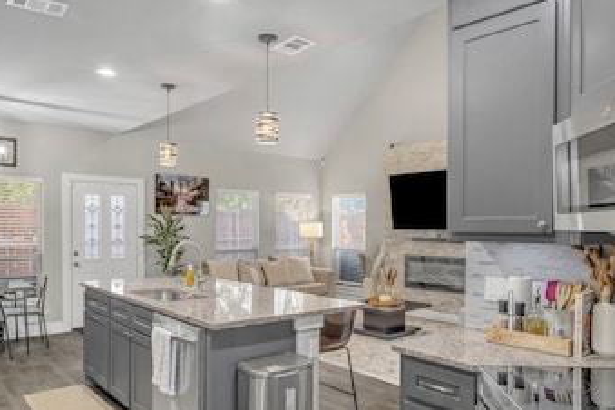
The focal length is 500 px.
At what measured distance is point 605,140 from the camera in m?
1.56

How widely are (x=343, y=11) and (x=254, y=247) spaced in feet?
20.2

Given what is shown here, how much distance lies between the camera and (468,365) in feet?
5.98

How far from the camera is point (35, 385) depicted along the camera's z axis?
4438 mm

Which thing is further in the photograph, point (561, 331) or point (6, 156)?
point (6, 156)

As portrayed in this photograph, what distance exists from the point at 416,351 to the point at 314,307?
1177 millimetres

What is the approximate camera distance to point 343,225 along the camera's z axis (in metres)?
9.32

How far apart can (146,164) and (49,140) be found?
1.31 m

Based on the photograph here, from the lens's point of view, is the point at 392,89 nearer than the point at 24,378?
No

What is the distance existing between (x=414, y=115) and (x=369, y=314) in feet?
10.6

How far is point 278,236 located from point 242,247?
2.58ft

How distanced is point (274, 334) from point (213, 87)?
2711 mm

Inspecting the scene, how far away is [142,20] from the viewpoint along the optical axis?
3281 mm

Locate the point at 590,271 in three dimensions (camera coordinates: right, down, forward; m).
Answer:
(1.19, 0.28, 2.09)

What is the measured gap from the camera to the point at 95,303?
4.21 meters

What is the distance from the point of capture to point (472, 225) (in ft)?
7.32

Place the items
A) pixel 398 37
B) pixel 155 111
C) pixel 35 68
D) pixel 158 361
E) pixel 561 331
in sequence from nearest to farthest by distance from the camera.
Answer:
1. pixel 561 331
2. pixel 158 361
3. pixel 35 68
4. pixel 155 111
5. pixel 398 37

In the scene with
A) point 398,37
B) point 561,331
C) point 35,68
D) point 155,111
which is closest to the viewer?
point 561,331

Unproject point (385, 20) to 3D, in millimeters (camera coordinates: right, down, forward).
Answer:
(495, -1149, 3259)

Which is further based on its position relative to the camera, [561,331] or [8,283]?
[8,283]

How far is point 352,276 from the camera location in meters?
8.99

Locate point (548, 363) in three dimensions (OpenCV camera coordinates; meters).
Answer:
(0.91, 0.60, 1.86)

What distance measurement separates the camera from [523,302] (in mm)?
2185
